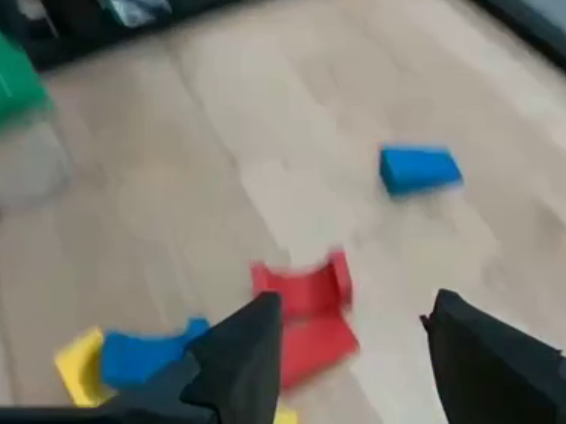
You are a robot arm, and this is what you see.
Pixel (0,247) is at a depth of 37.4 centimeters.
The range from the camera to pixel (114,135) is 43.2 centimeters.
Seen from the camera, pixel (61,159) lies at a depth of 42.2 centimeters.
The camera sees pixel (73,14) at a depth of 47.5 centimeters.
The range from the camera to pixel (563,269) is 31.4 centimeters.
